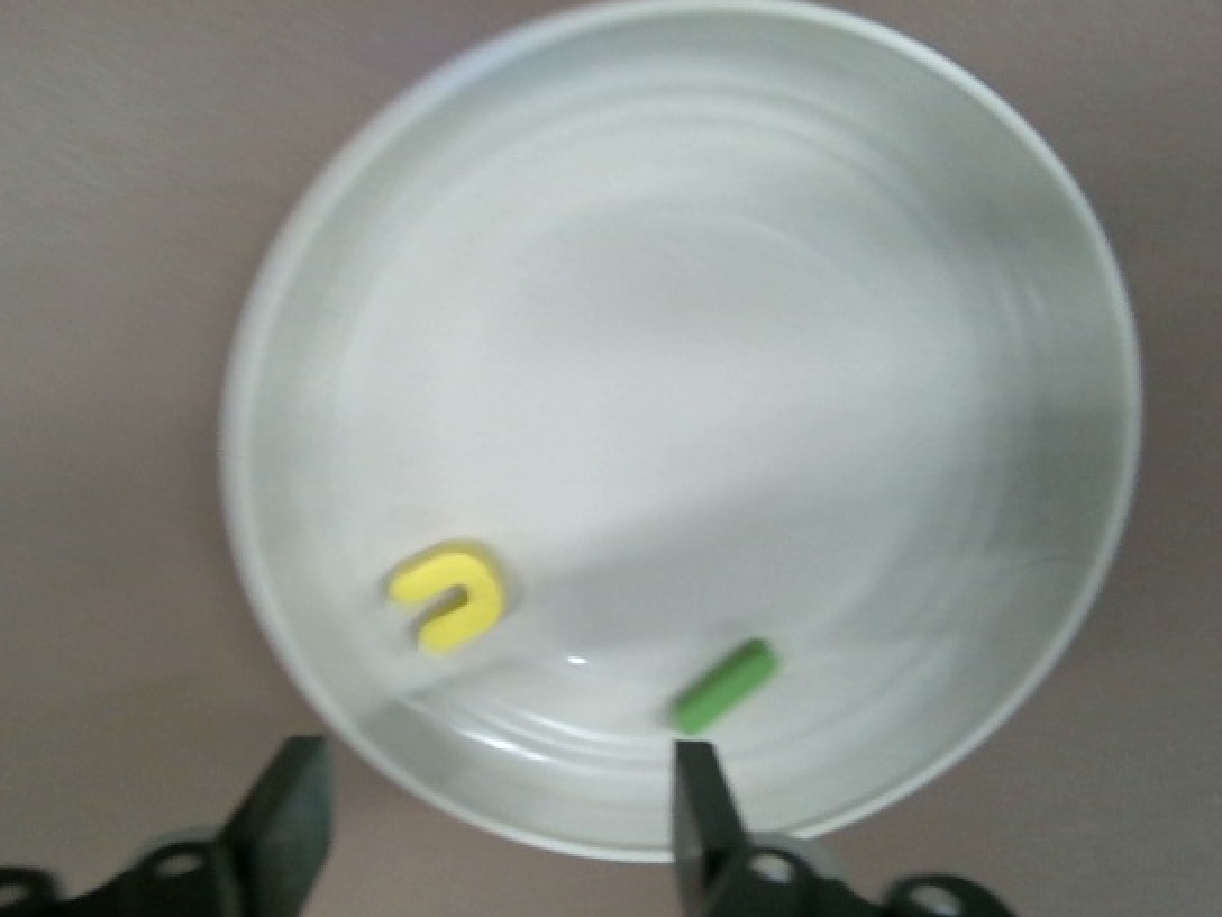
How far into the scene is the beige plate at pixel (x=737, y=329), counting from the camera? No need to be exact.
Roughly 0.20 metres from the viewpoint.
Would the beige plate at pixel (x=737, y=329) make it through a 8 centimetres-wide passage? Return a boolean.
False
